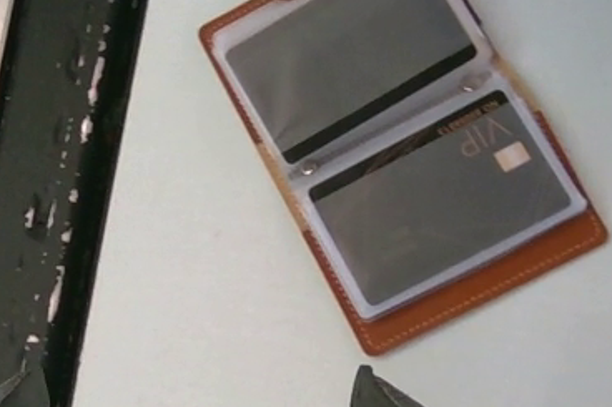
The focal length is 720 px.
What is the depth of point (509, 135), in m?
0.276
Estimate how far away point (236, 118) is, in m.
0.306
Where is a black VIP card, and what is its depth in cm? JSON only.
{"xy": [459, 191], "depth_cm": 27.6}
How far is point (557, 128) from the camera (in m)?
0.283
